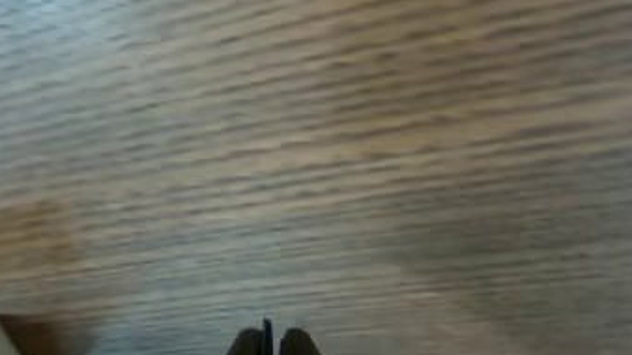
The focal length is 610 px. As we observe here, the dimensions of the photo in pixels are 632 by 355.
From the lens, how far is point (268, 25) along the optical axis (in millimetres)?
112

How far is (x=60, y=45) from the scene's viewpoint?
4.67 inches

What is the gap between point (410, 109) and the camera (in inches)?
4.55

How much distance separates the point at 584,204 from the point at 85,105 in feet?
0.333

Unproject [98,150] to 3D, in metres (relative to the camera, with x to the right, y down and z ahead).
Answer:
(-0.047, -0.006, 0.128)

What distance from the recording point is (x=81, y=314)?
149 mm

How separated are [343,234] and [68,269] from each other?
0.220 ft

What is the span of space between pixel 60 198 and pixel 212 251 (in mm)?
37

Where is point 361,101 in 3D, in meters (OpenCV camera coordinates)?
(0.009, -0.015, 0.116)

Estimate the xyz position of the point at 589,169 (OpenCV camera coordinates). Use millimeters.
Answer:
(51, -2, 117)

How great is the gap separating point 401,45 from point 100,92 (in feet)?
0.202

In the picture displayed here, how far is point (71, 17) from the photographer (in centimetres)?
11.6

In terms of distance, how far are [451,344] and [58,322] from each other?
9.5cm

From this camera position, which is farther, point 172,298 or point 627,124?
point 172,298

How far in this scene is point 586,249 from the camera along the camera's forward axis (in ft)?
0.407

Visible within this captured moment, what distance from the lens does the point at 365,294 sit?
13.5cm

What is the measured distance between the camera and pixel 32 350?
15.6 cm

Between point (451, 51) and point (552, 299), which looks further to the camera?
point (552, 299)

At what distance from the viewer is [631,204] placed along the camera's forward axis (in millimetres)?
119

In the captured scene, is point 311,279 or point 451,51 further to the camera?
point 311,279

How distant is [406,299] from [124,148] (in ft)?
0.226
